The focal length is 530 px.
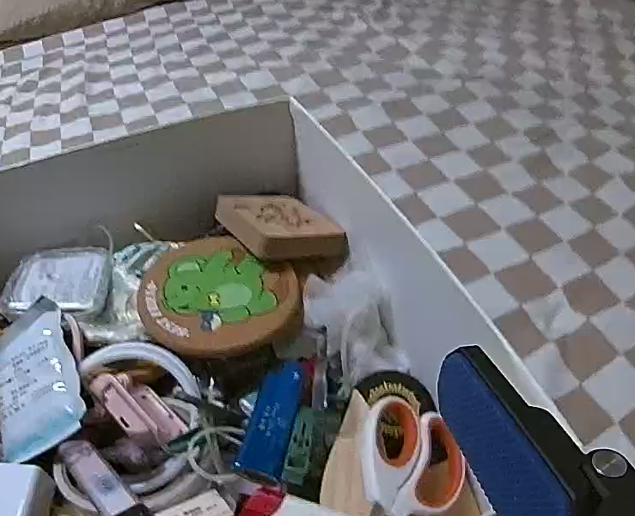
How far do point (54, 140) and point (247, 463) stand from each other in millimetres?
484

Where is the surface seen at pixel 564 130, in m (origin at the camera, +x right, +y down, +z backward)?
(0.274, -0.128, -0.523)

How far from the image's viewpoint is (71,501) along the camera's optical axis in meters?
0.220

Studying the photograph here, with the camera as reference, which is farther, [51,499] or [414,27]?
[414,27]

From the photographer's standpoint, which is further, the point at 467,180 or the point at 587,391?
the point at 467,180

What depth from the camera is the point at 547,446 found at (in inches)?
3.18

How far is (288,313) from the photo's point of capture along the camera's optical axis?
0.298 m

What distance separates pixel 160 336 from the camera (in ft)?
0.922

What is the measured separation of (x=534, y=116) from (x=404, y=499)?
46.5cm

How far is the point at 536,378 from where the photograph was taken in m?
0.315

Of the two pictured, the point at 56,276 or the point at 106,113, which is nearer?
the point at 56,276

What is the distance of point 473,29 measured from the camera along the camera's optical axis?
726 millimetres

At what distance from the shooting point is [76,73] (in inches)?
27.25

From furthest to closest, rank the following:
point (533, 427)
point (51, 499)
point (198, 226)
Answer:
point (198, 226), point (51, 499), point (533, 427)

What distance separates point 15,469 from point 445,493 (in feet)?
0.679

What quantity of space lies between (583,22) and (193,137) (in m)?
0.718

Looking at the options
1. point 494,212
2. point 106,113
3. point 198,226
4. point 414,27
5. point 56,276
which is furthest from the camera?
point 414,27

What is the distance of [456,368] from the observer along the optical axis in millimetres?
110

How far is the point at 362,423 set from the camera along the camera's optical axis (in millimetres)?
243

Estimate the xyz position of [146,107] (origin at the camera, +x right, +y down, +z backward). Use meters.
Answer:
(-0.204, -0.181, -0.599)

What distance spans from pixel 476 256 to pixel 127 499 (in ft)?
0.981

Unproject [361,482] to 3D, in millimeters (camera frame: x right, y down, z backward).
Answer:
(23, 102, -227)

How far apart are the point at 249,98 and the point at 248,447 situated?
1.523ft
